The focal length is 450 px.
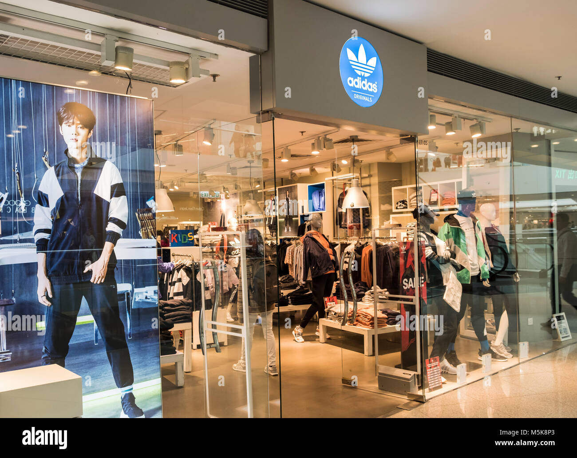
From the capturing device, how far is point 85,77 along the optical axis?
2.69 m

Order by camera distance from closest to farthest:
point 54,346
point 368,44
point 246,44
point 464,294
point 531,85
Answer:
point 54,346 < point 246,44 < point 368,44 < point 464,294 < point 531,85

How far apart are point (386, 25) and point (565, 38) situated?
6.39 ft

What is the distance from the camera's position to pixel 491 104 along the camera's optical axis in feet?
17.6

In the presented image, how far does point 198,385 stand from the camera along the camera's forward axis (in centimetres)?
313

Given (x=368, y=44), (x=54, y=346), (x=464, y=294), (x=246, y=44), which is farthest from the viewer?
(x=464, y=294)

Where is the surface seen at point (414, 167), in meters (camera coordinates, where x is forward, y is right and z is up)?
(4.59, 1.27, 0.62)

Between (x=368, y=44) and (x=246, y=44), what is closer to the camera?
(x=246, y=44)

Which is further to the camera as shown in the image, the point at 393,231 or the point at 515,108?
the point at 515,108

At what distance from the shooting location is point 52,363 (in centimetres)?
253

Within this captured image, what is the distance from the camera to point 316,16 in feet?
11.6

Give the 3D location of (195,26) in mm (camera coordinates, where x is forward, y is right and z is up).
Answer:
(2934, -600, 1313)

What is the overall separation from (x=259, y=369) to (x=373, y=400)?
4.80 ft

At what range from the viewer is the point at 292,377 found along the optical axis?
5043 mm

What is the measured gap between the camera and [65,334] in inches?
102

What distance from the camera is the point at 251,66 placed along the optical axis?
11.1ft

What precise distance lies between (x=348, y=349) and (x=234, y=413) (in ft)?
5.71

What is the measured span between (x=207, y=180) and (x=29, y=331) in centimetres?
145

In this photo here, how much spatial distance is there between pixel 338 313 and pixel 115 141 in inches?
122

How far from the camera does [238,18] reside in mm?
3139

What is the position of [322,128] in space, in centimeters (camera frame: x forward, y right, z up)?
(420, 32, 93)

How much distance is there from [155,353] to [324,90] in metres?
2.33

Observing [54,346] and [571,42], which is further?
[571,42]
